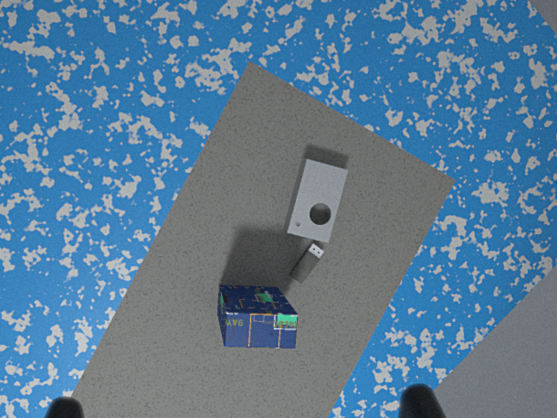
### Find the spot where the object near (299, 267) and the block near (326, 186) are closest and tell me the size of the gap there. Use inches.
0.2

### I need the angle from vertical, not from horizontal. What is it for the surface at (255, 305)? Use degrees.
0

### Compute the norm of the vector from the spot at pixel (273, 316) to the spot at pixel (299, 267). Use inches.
3.8

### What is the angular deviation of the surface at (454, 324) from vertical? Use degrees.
90

